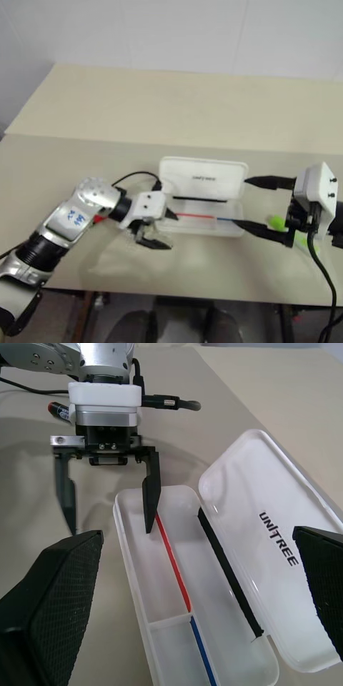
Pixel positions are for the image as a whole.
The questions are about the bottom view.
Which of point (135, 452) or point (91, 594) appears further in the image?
point (135, 452)

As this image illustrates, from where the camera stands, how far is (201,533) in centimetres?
29.5

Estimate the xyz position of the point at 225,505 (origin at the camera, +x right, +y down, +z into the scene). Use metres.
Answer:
(0.051, -0.008, 0.262)

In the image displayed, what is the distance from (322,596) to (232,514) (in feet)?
0.575

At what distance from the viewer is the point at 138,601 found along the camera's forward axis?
232 millimetres

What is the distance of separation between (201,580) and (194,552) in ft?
0.099

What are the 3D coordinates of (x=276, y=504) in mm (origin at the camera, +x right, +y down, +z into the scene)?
(85, -8, 225)

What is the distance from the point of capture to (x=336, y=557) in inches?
2.96

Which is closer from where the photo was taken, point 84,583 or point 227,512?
point 84,583

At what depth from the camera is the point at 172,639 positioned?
0.714 ft

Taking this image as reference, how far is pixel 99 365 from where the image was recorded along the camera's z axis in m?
0.233

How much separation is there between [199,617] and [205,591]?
0.026 metres

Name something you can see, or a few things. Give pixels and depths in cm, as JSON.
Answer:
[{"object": "red marker", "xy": [60, 412], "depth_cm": 37.1}, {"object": "thin black pen", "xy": [230, 573], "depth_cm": 26.2}]

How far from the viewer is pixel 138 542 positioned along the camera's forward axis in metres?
0.278

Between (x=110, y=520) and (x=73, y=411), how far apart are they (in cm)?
11.6

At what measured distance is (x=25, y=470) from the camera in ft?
1.077

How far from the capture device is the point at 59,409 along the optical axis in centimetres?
36.8

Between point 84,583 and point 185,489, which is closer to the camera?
point 84,583
